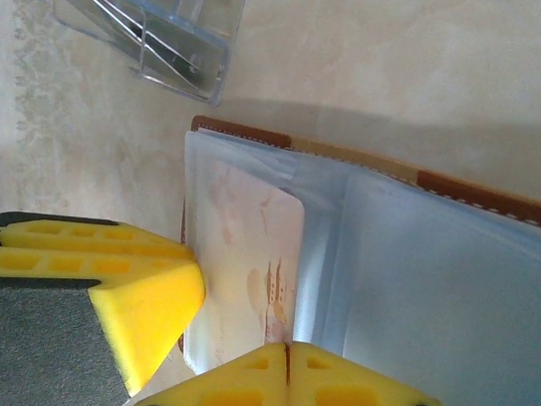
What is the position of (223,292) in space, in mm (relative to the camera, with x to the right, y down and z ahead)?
(-15, 30, 130)

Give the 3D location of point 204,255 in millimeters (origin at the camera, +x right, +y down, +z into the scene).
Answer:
(-23, 19, 137)

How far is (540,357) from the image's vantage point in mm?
71

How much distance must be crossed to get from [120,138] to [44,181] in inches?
6.54

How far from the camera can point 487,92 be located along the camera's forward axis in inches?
3.11

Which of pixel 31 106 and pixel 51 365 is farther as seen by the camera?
pixel 31 106

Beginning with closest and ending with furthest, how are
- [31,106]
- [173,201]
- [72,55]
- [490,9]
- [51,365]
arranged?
[490,9], [51,365], [173,201], [72,55], [31,106]

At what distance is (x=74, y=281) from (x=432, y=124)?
96mm

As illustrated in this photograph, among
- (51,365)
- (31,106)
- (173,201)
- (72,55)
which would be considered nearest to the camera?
(51,365)

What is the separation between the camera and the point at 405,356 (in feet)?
0.304

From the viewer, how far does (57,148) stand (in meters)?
0.302

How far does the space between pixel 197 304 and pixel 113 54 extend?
0.507ft

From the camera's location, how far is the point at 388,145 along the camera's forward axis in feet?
0.317

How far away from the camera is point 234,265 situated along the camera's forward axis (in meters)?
0.124

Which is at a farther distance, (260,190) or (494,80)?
(260,190)

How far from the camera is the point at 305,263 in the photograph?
10.7 cm

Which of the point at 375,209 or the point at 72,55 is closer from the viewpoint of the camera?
the point at 375,209

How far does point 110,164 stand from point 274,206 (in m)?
0.154

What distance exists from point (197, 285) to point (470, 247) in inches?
3.37

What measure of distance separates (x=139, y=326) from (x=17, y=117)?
0.379 meters

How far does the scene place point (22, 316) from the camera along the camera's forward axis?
0.094 m

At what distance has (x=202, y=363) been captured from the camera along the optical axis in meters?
0.150

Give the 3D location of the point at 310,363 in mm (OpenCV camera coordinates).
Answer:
(8, 33, 79)
